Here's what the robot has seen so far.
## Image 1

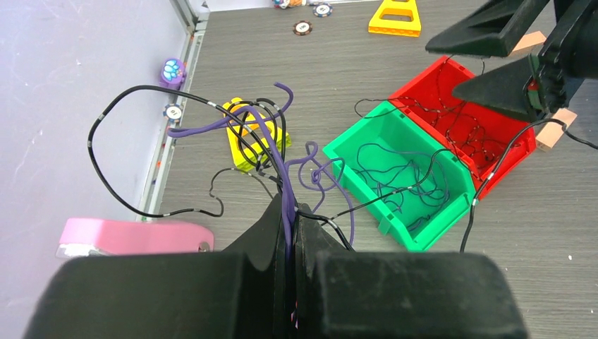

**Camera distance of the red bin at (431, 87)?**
47.4 centimetres

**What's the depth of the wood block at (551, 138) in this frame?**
44.2 centimetres

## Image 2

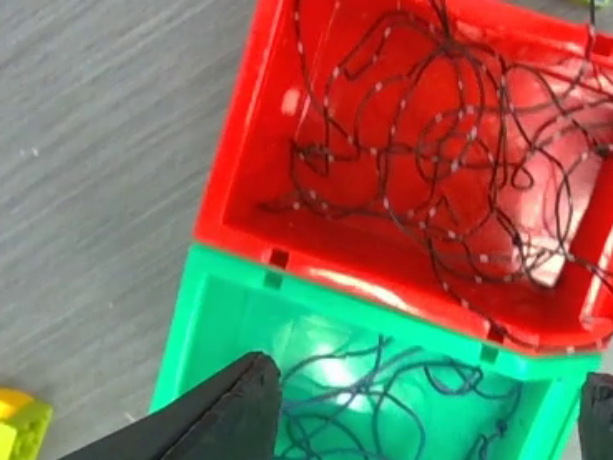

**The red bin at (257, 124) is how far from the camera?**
28.2 centimetres

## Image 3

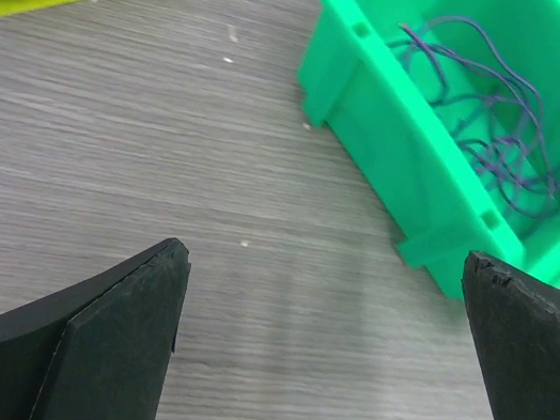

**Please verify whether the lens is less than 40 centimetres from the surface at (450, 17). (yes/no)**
yes

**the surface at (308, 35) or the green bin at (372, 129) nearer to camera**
the green bin at (372, 129)

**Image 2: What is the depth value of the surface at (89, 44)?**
37.2 centimetres

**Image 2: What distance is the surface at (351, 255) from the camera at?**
30.2 centimetres

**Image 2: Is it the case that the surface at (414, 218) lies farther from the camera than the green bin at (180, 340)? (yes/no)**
yes

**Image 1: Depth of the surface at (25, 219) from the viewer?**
35.4 centimetres

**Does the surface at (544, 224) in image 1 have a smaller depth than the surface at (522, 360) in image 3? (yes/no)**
no

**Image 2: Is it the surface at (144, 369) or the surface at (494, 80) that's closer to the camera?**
the surface at (494, 80)

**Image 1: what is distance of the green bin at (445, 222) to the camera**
39.1 centimetres

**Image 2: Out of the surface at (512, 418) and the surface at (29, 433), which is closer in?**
the surface at (512, 418)

